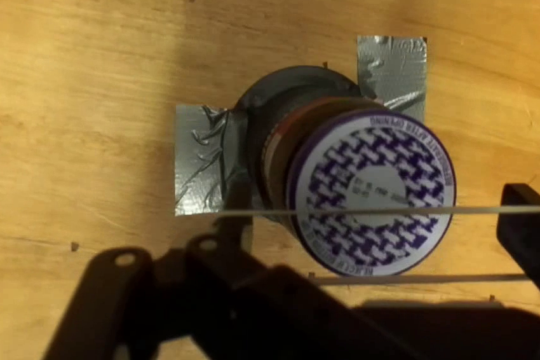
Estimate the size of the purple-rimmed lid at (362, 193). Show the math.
Actual size ≈ 6.6 cm
Endpoints: (286, 193), (455, 193)
Apparent size = 455 - 286 = 169 px
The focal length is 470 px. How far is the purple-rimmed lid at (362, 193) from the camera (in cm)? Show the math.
Depth = focal length · actual size / apparent size = 470 · 6.6 / 169 = 18.4 cm
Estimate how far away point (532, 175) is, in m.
0.34
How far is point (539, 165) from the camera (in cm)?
34.1
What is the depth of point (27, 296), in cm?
28.6
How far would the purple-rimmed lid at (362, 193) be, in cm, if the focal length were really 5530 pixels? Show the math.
Depth = focal length · actual size / apparent size = 5530 · 6.6 / 169 = 216.0 cm
